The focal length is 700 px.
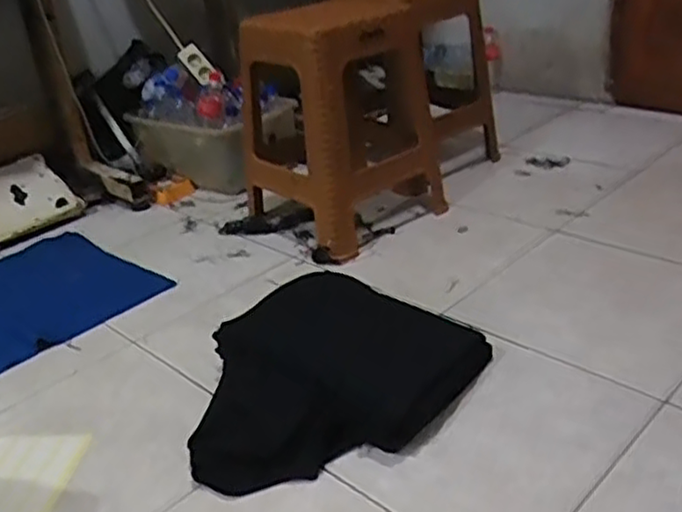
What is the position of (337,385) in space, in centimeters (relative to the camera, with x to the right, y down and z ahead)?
(-0.6, 19.3, 104.4)

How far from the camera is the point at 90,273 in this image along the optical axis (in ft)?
4.84

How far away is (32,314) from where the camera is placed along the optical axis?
1.35m

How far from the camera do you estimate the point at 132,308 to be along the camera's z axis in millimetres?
1311

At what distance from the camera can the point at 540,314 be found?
1.16m

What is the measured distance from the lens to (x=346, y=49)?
1252mm

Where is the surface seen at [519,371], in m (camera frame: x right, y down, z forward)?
(0.270, 0.174, 1.057)

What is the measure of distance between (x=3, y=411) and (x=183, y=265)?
45.6 cm

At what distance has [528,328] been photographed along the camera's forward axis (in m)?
1.13

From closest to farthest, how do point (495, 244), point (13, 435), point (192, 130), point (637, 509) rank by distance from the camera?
1. point (637, 509)
2. point (13, 435)
3. point (495, 244)
4. point (192, 130)

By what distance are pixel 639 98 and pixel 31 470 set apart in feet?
6.36

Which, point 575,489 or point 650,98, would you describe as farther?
point 650,98

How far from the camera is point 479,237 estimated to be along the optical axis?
1447 millimetres

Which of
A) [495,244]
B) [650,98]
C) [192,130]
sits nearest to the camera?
[495,244]

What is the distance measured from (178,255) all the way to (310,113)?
1.378 feet

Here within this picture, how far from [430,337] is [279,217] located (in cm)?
56.6

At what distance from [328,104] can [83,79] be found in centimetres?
86.8

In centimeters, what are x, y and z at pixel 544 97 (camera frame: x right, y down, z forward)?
(62.6, -48.8, 215.7)

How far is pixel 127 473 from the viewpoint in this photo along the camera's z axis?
3.106 feet

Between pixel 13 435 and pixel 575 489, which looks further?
pixel 13 435

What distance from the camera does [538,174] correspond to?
1659 millimetres

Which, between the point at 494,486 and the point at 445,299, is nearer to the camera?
the point at 494,486

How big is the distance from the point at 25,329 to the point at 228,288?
0.38 m
